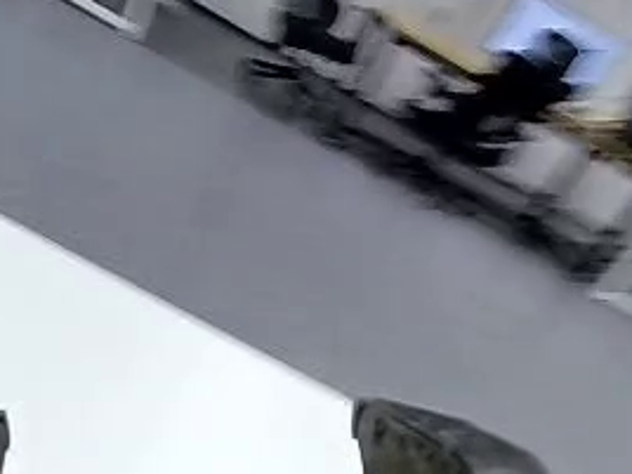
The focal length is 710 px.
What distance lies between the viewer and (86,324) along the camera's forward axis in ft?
1.302

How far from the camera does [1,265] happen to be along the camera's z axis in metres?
0.397

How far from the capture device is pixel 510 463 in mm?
74

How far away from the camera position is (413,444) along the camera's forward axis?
8.2cm

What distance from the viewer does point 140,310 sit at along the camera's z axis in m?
0.430
